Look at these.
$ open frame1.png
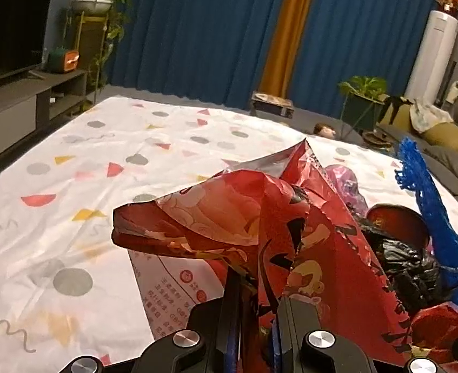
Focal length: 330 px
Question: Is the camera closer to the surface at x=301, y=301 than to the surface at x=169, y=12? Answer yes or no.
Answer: yes

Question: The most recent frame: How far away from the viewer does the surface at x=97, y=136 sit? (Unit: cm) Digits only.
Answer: 49.6

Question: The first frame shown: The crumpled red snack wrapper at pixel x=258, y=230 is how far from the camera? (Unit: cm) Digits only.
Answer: 10.2

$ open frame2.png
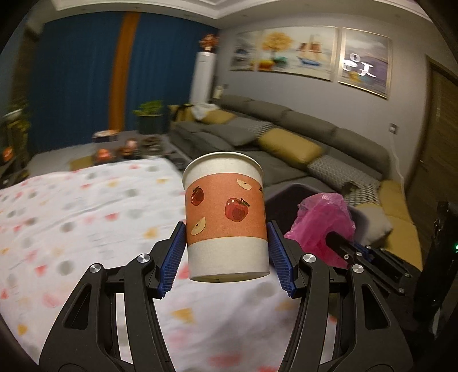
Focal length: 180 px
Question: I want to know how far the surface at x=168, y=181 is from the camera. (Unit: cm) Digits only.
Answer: 45.8

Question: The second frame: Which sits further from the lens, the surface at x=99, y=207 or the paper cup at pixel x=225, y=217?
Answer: surface at x=99, y=207

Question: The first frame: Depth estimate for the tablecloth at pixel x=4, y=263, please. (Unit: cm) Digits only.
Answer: 21.8

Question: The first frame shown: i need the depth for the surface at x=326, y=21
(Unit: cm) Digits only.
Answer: 292.5

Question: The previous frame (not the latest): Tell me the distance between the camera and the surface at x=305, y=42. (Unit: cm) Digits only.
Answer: 303.3

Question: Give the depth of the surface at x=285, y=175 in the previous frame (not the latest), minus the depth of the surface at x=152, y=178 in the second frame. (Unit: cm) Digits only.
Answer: -32.7

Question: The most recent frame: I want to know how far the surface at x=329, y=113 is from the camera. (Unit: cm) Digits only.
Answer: 160.1

